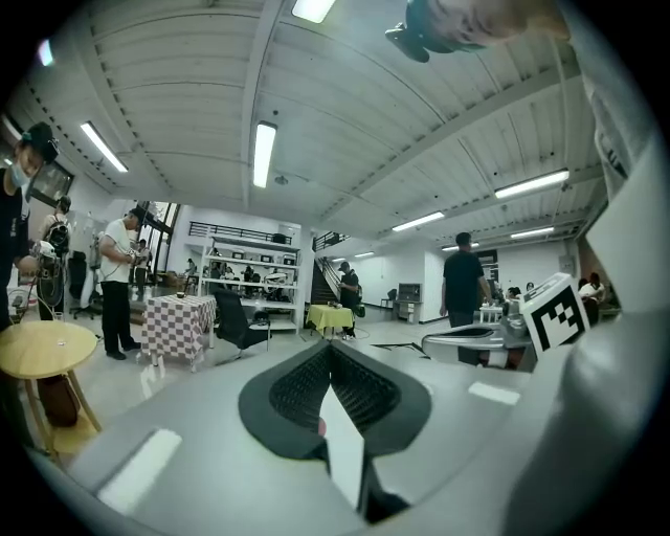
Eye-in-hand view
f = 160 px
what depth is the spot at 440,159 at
177.8 centimeters

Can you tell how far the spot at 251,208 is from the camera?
357.0 centimeters

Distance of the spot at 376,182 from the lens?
231.7 centimeters

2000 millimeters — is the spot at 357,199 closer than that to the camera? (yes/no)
no

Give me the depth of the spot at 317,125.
151.4 centimeters

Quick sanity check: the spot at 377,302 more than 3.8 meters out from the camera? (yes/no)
yes

